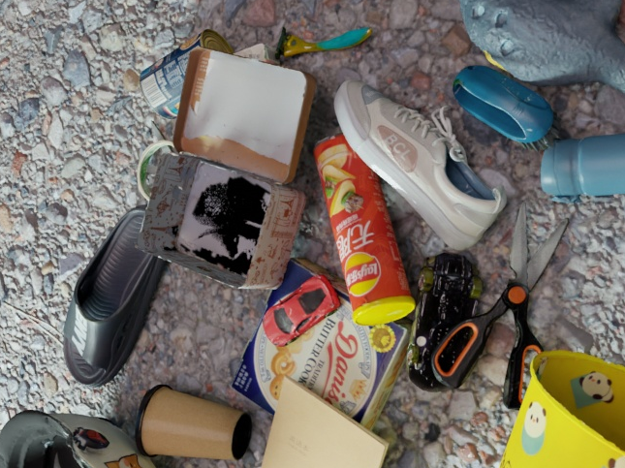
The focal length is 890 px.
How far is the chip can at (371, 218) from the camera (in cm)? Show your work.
Opposite edges: (332, 136), (387, 324)
True span across the view ≈ 22.2 cm
Apparent span = √((387 − 332)² + (324 − 136)²) = 196 px
Distance = focal length × true span / apparent span = 890 × 22.2 / 196 = 100.8 cm
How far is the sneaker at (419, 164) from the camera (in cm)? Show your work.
Opposite edges: (347, 80), (491, 225)
True span across the view ≈ 22.8 cm
Apparent span = √((491 − 347)² + (225 − 80)²) = 204 px
Distance = focal length × true span / apparent span = 890 × 22.8 / 204 = 99.5 cm
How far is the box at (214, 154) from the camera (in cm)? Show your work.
Opposite edges: (250, 59), (200, 274)
True span across the view ≈ 26.3 cm
Apparent span = √((250 − 200)² + (274 − 59)²) = 221 px
Distance = focal length × true span / apparent span = 890 × 26.3 / 221 = 105.9 cm
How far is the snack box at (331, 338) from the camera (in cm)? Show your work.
Opposite edges: (333, 276), (270, 414)
True span across the view ≈ 18.2 cm
Apparent span = √((333 − 270)² + (414 − 276)²) = 152 px
Distance = focal length × true span / apparent span = 890 × 18.2 / 152 = 106.6 cm
